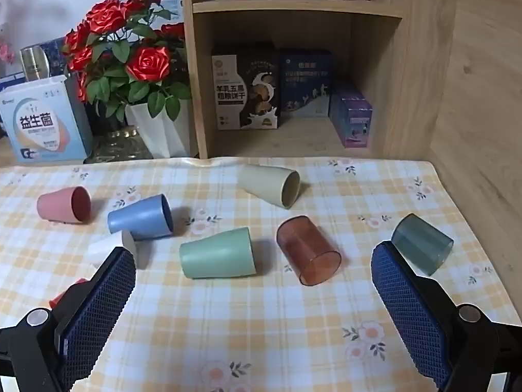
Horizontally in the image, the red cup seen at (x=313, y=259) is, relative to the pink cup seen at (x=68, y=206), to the right.
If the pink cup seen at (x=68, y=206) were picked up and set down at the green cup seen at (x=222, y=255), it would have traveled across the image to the right.
